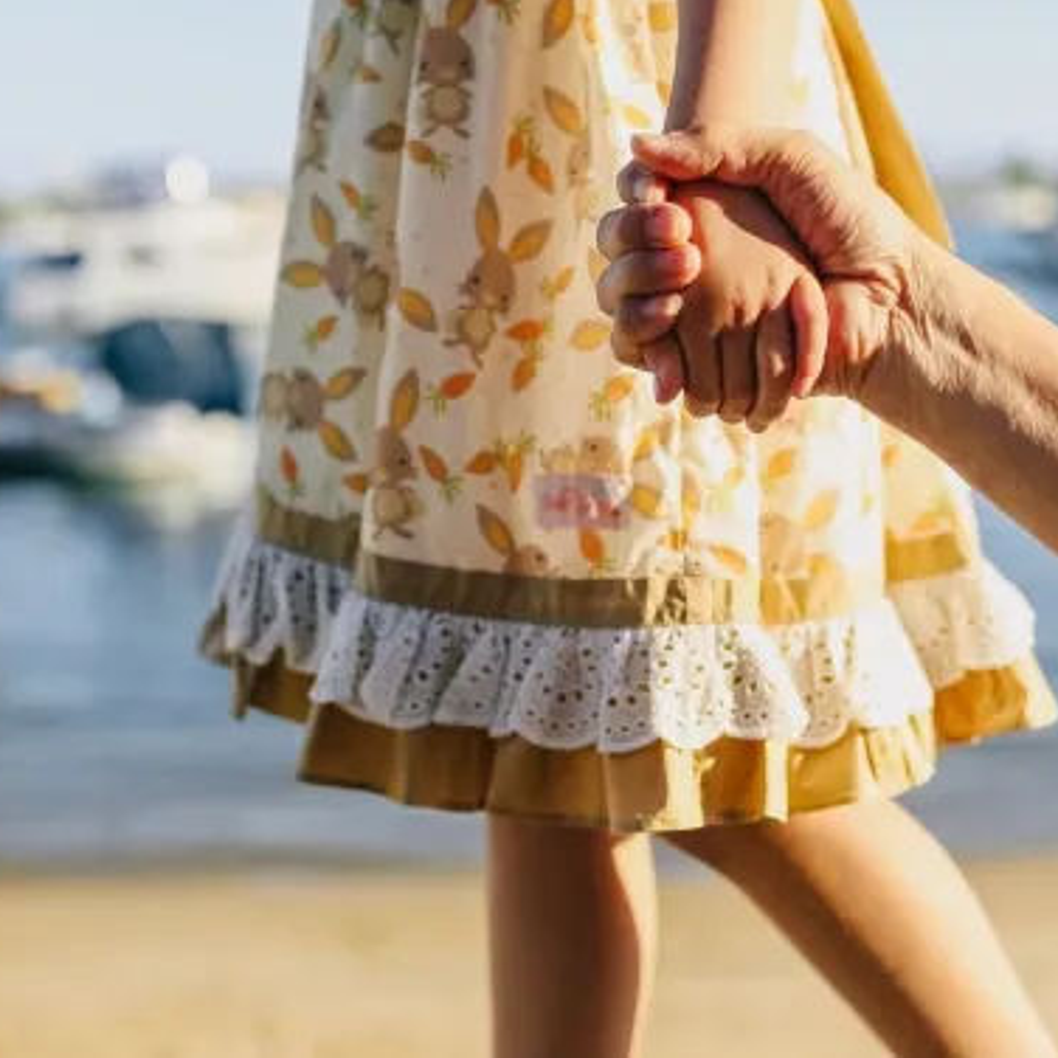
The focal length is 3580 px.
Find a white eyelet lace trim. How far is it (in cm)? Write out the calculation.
Location: (614, 662)
Edges: (204, 645), (1025, 657)
Apparent size = sqrt((1025 - 204)^2 + (657 - 645)^2) = 821 px
True size ≈ 32.0 cm
Depth = focal length * true size / apparent size = 3580 * 32.0 / 821 = 139.5 cm
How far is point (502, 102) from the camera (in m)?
1.420
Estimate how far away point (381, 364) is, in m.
1.461
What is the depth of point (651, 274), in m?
1.220
